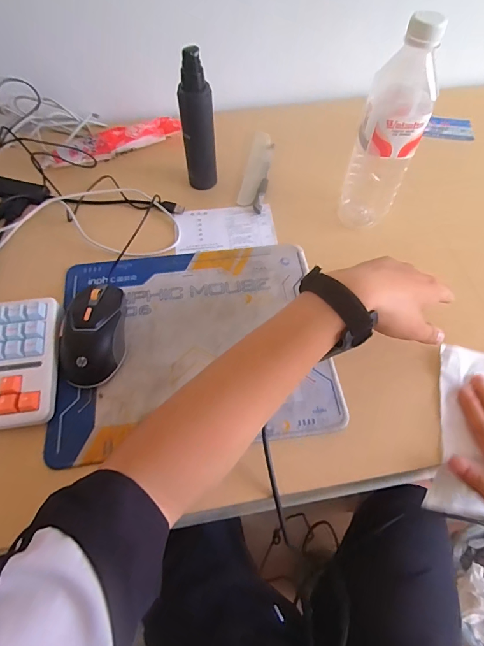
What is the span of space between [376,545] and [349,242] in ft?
1.298

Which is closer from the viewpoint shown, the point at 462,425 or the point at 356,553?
the point at 462,425

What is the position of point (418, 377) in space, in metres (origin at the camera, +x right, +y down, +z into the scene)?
(0.190, 0.059, 0.419)

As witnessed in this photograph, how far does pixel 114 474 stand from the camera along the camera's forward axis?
288mm

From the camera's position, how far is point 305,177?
22.32 inches

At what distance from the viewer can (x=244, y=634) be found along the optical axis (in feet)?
1.483

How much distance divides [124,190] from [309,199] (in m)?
0.257

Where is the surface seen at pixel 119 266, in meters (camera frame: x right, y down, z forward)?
(-0.151, -0.069, 0.478)

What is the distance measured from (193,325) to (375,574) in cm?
38.9

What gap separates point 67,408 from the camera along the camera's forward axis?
39.5 cm

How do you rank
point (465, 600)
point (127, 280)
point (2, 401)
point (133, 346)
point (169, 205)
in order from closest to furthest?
point (2, 401) < point (133, 346) < point (127, 280) < point (169, 205) < point (465, 600)

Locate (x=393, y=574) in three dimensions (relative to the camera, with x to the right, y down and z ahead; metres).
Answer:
(0.187, 0.312, 0.480)

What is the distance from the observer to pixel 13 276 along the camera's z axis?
50.8 centimetres

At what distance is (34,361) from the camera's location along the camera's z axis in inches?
15.56

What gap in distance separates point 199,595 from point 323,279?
43.5cm

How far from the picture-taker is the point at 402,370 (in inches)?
16.86

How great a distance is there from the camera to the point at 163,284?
473 millimetres

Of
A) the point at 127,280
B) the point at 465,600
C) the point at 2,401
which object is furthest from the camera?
the point at 465,600

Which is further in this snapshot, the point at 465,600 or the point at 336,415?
the point at 465,600

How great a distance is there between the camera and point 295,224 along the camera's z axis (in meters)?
0.526

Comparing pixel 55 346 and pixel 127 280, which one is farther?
pixel 127 280

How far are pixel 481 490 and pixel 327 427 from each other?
0.461 feet

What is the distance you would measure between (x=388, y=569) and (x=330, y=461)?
0.205 metres
